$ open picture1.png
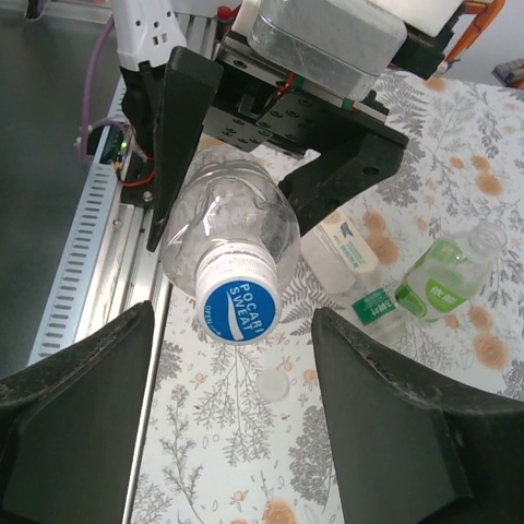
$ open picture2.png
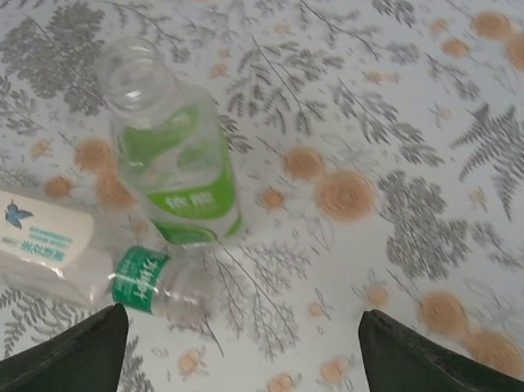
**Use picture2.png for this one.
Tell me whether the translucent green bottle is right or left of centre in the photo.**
Left.

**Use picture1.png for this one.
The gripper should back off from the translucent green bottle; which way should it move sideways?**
Left.

